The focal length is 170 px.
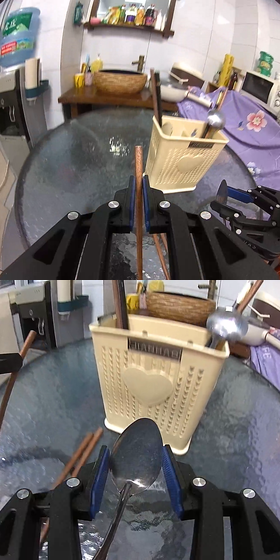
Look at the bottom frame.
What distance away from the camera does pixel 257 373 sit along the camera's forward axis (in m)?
0.446

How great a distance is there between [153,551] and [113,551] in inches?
1.67

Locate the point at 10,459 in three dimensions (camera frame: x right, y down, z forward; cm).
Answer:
(-20.0, 6.7, 20.9)

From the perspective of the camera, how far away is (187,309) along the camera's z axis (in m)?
0.638

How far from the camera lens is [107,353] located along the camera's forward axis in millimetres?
171

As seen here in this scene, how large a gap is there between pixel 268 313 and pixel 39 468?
1.066 meters

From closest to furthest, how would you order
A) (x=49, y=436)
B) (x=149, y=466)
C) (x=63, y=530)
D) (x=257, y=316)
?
(x=63, y=530)
(x=149, y=466)
(x=49, y=436)
(x=257, y=316)

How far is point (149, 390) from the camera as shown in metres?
0.183

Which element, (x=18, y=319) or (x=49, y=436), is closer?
(x=49, y=436)

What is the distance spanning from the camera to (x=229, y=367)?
17.78 inches

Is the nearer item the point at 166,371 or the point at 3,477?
the point at 166,371

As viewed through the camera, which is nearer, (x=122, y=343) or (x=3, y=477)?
(x=122, y=343)

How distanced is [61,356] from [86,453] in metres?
0.355

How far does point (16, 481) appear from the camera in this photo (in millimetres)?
187

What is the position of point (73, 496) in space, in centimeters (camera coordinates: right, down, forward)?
(-3.0, 3.6, 7.0)

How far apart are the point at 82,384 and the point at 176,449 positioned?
0.236 m

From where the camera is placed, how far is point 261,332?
530mm

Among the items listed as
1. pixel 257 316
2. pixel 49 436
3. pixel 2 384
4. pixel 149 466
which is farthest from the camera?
pixel 257 316

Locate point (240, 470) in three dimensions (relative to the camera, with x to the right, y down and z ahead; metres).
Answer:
(0.152, 0.080, 0.221)

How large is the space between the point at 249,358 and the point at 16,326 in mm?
1317

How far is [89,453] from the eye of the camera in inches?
9.02

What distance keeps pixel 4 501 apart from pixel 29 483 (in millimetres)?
50

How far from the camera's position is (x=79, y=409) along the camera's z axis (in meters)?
0.295
